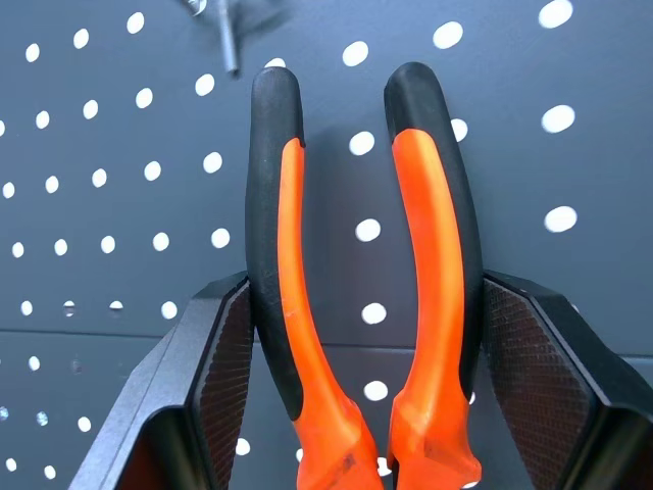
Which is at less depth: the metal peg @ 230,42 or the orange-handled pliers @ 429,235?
The nearer one is the orange-handled pliers.

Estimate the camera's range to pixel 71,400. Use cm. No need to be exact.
The camera is 17 cm from pixel 71,400.

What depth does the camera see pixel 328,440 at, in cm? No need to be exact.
Depth: 8 cm.

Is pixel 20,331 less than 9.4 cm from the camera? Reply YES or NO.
NO

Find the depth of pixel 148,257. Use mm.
That's 145 mm.

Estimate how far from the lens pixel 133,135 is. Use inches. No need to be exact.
6 in from the camera.

